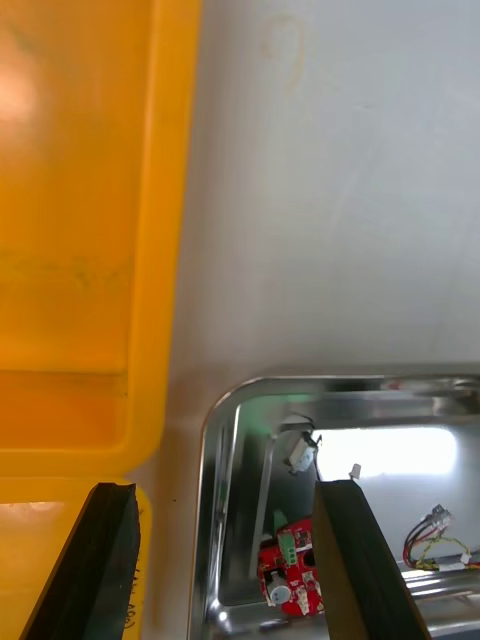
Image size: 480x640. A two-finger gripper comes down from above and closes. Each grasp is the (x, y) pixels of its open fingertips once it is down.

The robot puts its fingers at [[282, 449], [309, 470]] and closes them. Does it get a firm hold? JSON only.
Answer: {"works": true}

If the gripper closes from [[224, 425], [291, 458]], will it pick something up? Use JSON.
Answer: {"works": false, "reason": "finger_hits_object"}

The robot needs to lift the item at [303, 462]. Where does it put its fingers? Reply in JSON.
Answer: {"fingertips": [[268, 441], [335, 466]]}

